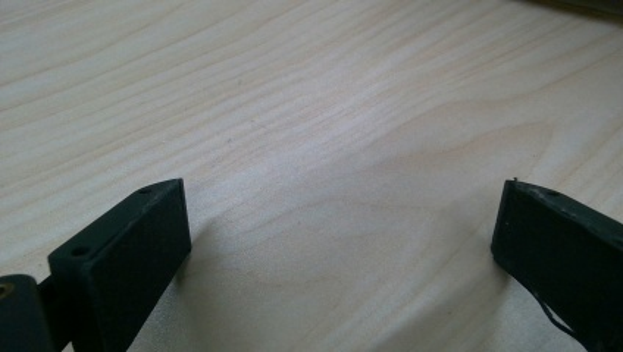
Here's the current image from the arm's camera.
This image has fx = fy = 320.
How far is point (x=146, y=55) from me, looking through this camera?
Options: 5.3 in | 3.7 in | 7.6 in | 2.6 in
5.3 in
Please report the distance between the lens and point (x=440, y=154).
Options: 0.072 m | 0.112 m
0.112 m
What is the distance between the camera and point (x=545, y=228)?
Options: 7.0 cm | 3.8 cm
7.0 cm
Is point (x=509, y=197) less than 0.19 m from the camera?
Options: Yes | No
Yes
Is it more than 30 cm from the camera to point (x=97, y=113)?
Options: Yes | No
No
